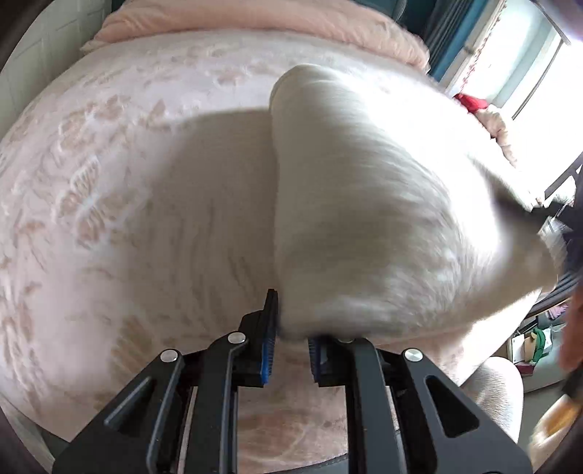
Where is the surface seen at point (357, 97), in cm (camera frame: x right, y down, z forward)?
(4.6, -9.9, 13.1)

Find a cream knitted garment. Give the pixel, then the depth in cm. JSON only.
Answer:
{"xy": [364, 204], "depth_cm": 8.7}

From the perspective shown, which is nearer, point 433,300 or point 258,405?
point 433,300

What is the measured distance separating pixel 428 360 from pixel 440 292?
0.121ft

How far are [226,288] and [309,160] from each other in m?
0.093

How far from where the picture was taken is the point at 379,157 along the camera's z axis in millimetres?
95

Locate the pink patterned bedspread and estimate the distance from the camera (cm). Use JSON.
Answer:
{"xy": [109, 182], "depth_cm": 15.0}

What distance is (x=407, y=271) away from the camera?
8.1 cm

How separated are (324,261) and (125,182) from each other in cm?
18.3

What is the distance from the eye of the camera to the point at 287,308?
0.291 feet

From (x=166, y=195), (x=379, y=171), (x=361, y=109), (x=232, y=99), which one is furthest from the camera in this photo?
(x=232, y=99)

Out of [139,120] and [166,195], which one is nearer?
[166,195]

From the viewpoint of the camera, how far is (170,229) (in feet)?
0.486

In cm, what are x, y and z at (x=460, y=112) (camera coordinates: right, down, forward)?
(76.0, -57.0, 68.4)

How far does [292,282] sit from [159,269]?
0.320ft

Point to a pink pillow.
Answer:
(254, 18)

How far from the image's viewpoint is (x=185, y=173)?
176mm

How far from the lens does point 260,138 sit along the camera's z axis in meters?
0.217

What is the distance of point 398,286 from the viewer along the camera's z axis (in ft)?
0.261

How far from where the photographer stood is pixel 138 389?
4.6cm
